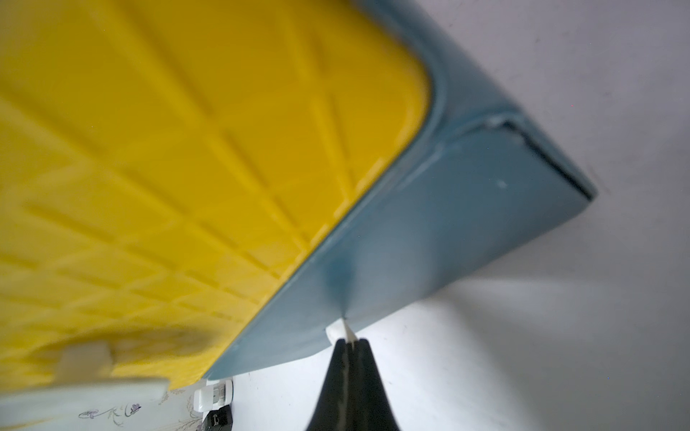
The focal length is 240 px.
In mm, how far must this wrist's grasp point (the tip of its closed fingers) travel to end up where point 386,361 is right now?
41

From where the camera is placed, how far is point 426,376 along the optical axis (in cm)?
10.7

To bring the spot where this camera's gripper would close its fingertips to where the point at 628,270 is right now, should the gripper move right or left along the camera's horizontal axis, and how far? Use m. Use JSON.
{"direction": "right", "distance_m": 0.073}

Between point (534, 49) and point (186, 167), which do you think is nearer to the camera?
point (186, 167)

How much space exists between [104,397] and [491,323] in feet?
0.418

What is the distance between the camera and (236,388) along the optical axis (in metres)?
0.327

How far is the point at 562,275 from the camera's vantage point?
73 millimetres

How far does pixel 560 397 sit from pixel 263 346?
11.1 cm

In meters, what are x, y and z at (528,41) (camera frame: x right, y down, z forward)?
(0.064, -0.056, 0.084)

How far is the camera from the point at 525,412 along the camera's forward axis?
7.8 centimetres

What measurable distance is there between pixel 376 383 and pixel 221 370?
0.103 metres

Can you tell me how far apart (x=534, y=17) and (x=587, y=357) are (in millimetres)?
103

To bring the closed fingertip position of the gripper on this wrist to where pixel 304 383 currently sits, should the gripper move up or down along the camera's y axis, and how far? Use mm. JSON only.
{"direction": "down", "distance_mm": 73}

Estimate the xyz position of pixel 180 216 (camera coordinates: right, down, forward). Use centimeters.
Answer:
(-3.1, 0.0, 4.5)

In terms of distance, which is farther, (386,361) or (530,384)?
(386,361)

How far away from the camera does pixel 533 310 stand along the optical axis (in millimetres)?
79

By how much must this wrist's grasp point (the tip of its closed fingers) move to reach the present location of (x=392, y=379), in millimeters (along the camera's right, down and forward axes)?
(23, 26, 26)

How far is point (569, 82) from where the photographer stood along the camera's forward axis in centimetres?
7.4

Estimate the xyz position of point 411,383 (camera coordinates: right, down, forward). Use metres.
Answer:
(0.031, 0.073, 0.112)

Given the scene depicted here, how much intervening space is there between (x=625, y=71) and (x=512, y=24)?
4.1 cm

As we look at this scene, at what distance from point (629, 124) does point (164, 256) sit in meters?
0.116

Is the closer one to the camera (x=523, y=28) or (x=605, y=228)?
(x=605, y=228)

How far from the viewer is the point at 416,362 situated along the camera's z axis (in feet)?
0.365

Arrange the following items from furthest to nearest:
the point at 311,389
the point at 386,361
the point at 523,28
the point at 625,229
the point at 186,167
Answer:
the point at 311,389 → the point at 386,361 → the point at 523,28 → the point at 625,229 → the point at 186,167

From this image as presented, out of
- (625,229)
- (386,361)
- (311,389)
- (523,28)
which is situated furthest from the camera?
(311,389)

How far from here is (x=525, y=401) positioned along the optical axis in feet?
0.257

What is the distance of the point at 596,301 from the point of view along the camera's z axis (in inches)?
2.64
